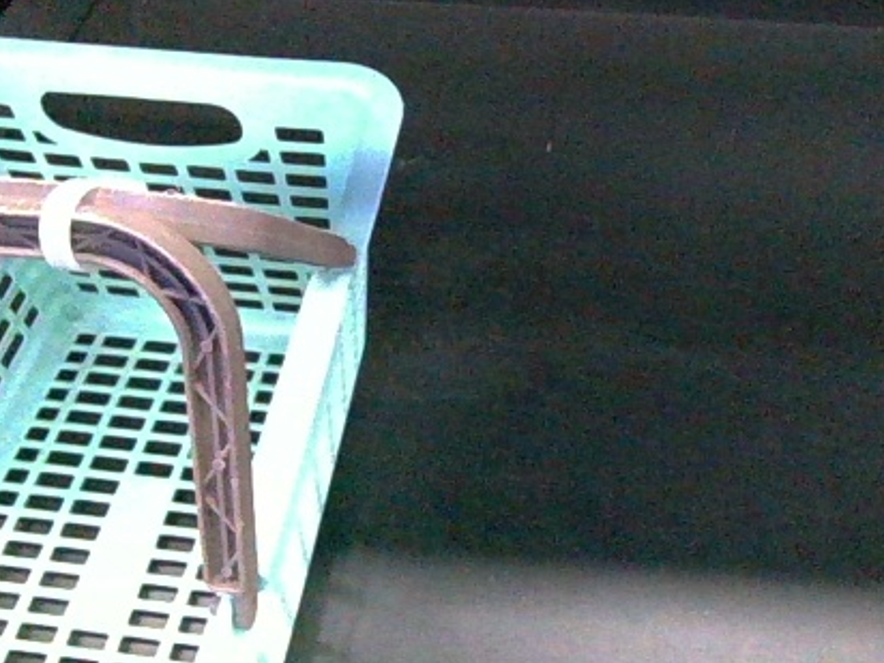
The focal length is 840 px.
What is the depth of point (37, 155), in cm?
48.5
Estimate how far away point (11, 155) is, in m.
0.489
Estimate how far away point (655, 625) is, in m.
0.458
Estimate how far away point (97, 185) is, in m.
0.219
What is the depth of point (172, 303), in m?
0.219
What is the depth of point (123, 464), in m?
0.512
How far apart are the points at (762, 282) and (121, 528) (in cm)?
46.7
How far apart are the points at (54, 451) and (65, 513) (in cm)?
4.3
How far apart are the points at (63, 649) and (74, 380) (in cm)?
16.7
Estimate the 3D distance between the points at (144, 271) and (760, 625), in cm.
38.4
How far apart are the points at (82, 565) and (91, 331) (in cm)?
15.9
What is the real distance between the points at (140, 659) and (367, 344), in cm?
20.9
